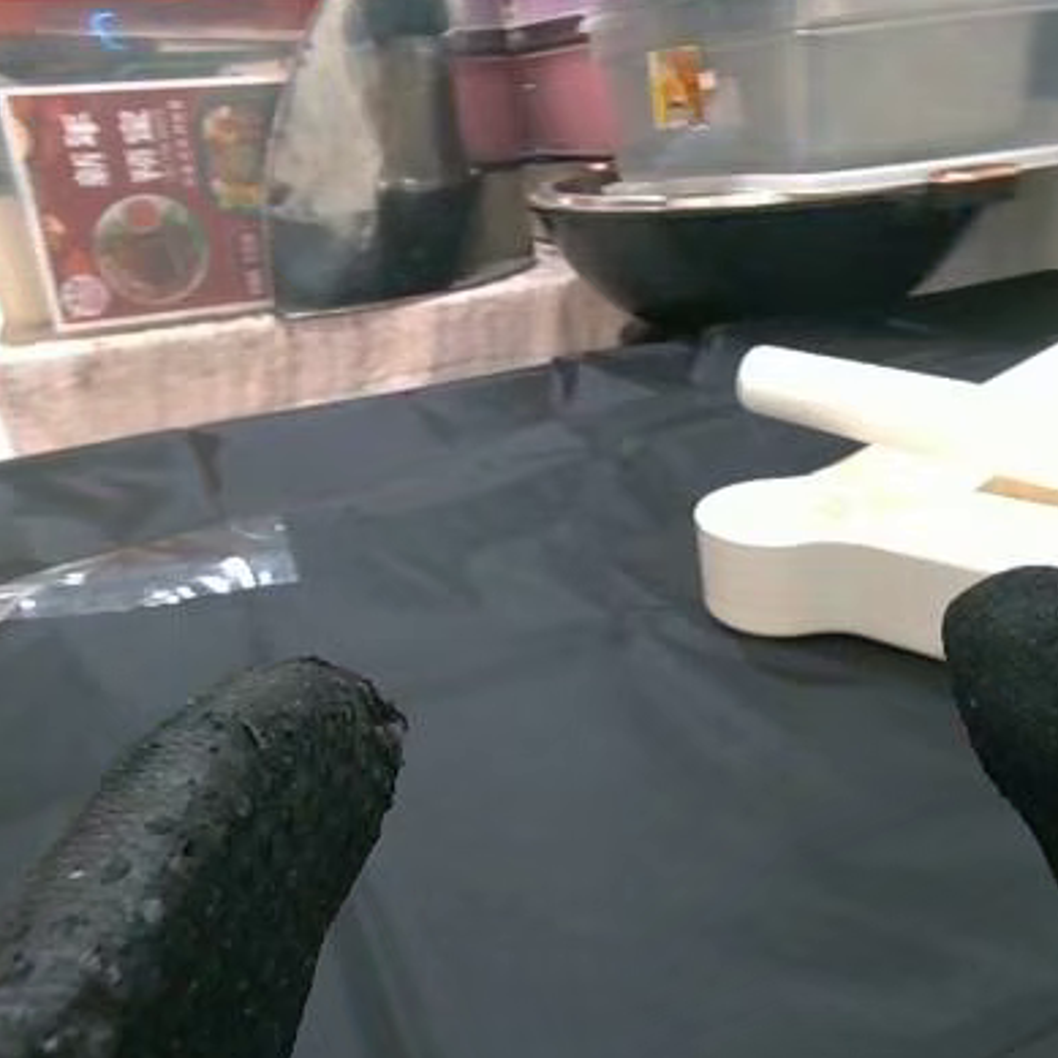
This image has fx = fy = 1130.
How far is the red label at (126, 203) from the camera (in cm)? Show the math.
Actual size ≈ 18.1 cm
Edges: (28, 209), (262, 197)
Apparent size = √((262 − 28)² + (209 − 197)²) = 234 px
Depth = focal length × actual size ÷ apparent size = 1130 × 18.1 ÷ 234 = 87.4 cm
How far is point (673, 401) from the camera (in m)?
0.61
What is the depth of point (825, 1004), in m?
0.22
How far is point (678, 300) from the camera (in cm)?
80.1
